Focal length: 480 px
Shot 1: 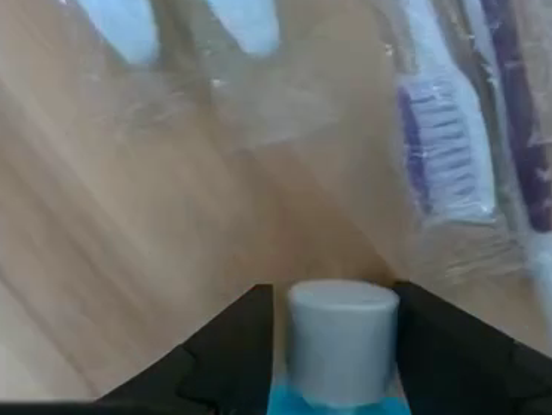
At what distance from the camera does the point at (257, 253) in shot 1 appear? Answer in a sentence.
In camera coordinates, the point at (257, 253) in shot 1 has a depth of 11.3 centimetres.

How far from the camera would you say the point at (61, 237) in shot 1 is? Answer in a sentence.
The camera's distance to the point at (61, 237) in shot 1 comes out to 11.9 centimetres.

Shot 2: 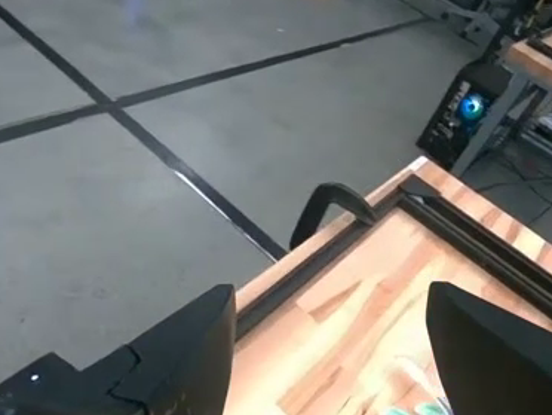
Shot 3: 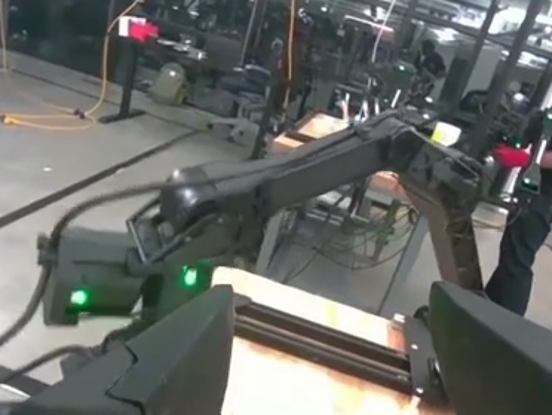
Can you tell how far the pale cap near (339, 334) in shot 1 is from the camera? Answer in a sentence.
The pale cap near (339, 334) in shot 1 has a depth from the camera of 8.9 centimetres.

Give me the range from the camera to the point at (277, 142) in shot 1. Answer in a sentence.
From where the picture was taken, the point at (277, 142) in shot 1 is about 11.1 centimetres away.

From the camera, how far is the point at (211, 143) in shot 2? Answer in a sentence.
The estimated depth of the point at (211, 143) in shot 2 from the camera is 225.6 centimetres.

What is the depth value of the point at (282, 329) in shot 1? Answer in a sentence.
The camera's distance to the point at (282, 329) in shot 1 comes out to 11.1 centimetres.

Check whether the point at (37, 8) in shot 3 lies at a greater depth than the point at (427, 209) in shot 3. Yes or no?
yes

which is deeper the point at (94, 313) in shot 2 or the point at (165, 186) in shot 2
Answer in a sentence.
Of the point at (94, 313) in shot 2 and the point at (165, 186) in shot 2, the one sitting further away is the point at (165, 186) in shot 2.

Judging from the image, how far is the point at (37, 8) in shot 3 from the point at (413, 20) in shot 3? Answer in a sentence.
The vector from the point at (37, 8) in shot 3 to the point at (413, 20) in shot 3 has a length of 356.9 centimetres.

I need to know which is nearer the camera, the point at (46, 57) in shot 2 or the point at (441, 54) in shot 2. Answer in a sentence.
Between the point at (441, 54) in shot 2 and the point at (46, 57) in shot 2, the nearer to the camera turns out to be the point at (46, 57) in shot 2.

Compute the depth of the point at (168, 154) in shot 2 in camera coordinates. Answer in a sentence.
The distance from the camera to the point at (168, 154) in shot 2 is 211.3 centimetres.

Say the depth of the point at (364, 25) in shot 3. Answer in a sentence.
In camera coordinates, the point at (364, 25) in shot 3 has a depth of 421.6 centimetres.

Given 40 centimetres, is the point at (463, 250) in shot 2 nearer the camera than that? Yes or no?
no

